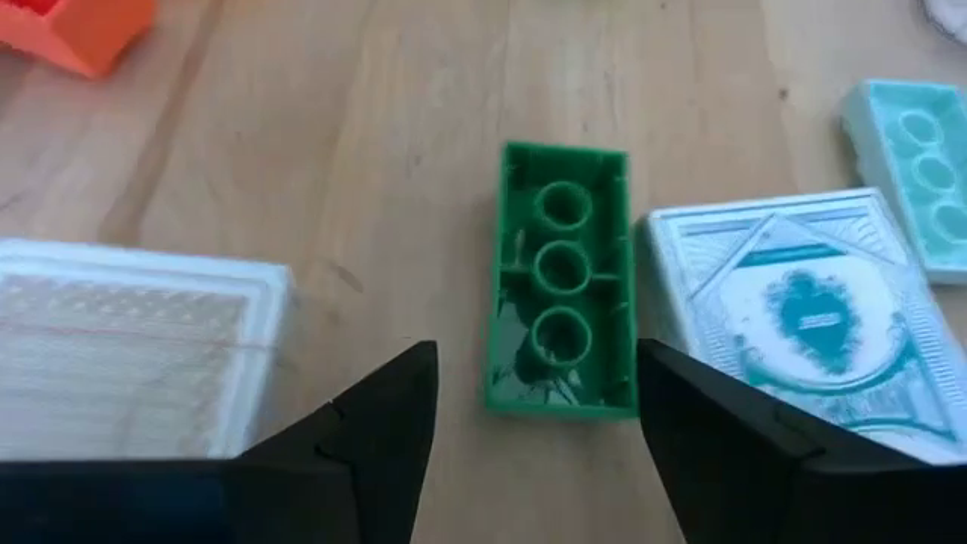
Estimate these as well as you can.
When laying out callouts, which side of the teal-printed card deck seen at (800,316), right or left, is nearer the gripper?
left
Which way should the gripper drift, right or left, to steer clear of the teal-printed card deck seen at (800,316)?
left
If each half of the frame held a separate inventory, which half's inventory, left or right, would contain the white card box seen at (136,348)?
left
